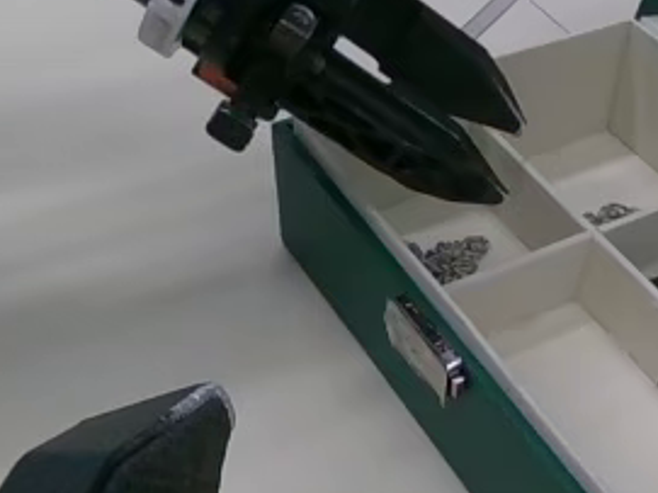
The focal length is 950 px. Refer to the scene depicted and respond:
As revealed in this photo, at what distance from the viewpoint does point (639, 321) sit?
0.319 metres

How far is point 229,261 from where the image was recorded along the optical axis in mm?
381

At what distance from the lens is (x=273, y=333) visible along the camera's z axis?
351mm

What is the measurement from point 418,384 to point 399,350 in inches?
0.84

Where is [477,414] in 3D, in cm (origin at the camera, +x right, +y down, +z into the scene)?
(4.3, 4.9, 26.9)

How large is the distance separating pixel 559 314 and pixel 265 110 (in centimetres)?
13.3

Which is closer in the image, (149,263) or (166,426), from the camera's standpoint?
(166,426)

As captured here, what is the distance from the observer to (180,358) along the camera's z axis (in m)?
0.344

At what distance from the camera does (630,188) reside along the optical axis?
15.77 inches

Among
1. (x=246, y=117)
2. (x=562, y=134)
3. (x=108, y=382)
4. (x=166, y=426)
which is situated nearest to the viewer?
(x=166, y=426)

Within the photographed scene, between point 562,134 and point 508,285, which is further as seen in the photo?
point 562,134

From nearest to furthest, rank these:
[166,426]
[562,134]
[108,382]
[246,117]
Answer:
[166,426] < [246,117] < [108,382] < [562,134]

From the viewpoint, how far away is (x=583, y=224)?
13.24 inches

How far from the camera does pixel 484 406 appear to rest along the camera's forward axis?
0.264 metres

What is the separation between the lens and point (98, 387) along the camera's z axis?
0.336m

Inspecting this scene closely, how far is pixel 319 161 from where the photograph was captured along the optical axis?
13.15 inches

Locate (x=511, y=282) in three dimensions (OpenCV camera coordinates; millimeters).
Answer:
(63, 13, 324)

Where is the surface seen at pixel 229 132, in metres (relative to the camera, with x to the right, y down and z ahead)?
(-0.028, -0.033, 0.293)

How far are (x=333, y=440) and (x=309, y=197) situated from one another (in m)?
0.086

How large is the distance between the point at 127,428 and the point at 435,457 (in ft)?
0.766

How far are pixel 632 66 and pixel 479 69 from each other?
0.403 feet

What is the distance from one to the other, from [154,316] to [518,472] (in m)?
0.159
